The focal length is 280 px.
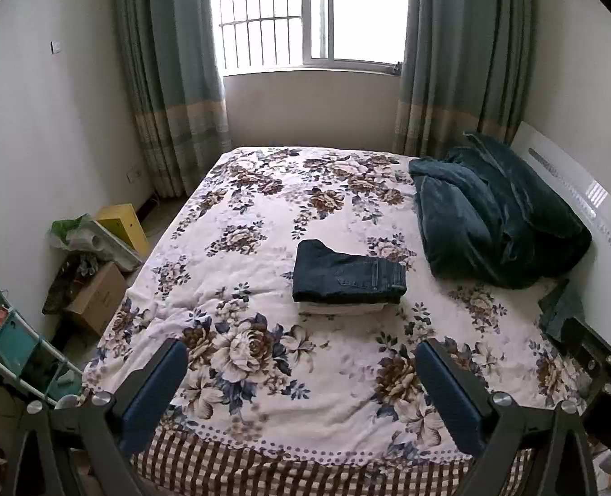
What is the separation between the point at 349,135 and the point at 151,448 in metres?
1.988

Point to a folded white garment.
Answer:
(341, 307)

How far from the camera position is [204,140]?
1800 millimetres

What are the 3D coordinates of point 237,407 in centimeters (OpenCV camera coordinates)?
(-16.3, 37.9, 56.4)

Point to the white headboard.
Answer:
(578, 196)

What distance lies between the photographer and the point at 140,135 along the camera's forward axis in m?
1.719

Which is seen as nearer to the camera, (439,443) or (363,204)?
(439,443)

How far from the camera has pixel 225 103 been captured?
1738 millimetres

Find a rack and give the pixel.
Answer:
(13,350)

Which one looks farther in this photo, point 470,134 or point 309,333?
point 470,134

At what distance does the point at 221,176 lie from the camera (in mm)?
1413

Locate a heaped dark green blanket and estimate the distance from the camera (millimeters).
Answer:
[492, 219], 846 millimeters

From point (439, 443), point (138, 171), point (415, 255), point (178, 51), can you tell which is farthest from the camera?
point (138, 171)

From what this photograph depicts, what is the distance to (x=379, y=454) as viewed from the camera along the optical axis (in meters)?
0.482

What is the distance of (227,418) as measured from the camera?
54.2cm

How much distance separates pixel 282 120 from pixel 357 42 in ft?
2.547

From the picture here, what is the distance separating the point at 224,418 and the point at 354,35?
2081 mm

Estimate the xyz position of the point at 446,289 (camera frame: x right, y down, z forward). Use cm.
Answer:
(48.4, 13.9, 84.6)

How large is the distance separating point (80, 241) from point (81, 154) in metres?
0.613

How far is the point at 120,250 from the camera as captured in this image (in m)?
1.352

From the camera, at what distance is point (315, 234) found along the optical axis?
3.393 ft
